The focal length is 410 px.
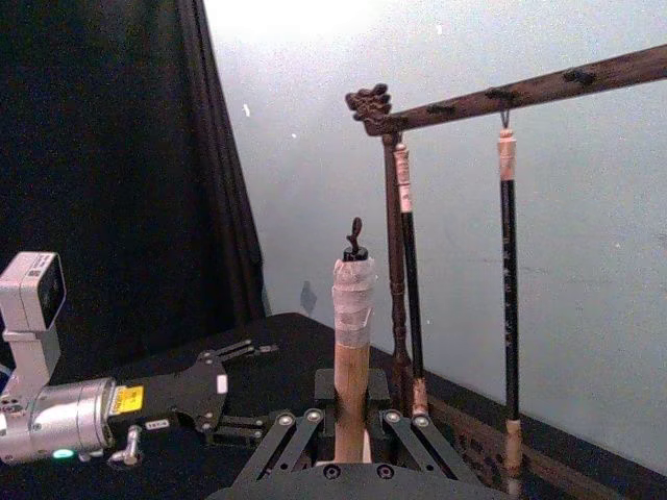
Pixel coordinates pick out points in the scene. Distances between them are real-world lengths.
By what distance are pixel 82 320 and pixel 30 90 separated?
0.467m

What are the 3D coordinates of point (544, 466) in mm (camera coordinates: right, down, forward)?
(137, 139, 261)

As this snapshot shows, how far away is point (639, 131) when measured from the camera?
0.328 m

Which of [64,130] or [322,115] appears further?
[64,130]

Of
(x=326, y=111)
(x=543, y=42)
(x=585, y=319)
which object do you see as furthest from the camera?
(x=326, y=111)

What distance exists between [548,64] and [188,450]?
0.572 meters

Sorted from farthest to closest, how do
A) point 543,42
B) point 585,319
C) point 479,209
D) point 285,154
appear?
point 285,154 > point 479,209 > point 585,319 > point 543,42

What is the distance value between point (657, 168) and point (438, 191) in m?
0.228

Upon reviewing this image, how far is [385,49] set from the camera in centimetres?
53.2

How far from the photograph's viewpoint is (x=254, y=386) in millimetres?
639

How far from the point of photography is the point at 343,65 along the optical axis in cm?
60.4

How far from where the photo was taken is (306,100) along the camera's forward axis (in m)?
0.699

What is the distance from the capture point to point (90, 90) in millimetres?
838

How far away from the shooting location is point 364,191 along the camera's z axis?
632 mm

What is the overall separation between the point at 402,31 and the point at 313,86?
0.692 feet

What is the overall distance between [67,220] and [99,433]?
65.0 centimetres

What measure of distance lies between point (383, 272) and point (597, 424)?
32.8cm

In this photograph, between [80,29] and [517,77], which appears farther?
[80,29]

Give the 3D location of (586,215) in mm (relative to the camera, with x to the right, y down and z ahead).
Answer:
(236, -33, 377)

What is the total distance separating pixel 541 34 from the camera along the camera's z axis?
0.373 m

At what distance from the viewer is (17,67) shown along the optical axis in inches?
30.37

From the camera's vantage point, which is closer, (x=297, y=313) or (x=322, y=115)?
(x=322, y=115)

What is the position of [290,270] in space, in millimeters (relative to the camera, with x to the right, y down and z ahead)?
(-89, 43, 902)
